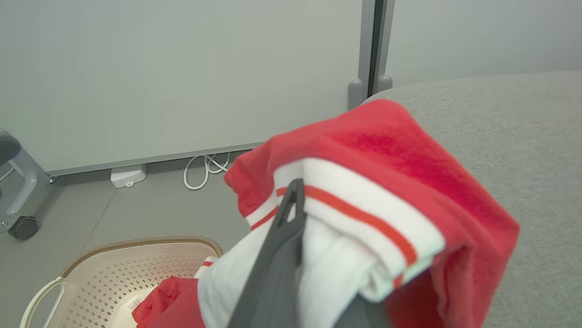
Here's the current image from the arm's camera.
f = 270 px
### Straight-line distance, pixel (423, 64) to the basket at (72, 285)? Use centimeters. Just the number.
88.9

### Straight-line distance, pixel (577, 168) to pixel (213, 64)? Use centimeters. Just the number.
66.7

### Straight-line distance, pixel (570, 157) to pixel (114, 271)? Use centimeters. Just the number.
71.4

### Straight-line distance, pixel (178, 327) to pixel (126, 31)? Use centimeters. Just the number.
64.7

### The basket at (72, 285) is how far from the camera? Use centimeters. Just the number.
47.5

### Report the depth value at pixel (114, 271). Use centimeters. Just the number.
52.0

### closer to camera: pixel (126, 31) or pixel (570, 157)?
pixel (570, 157)

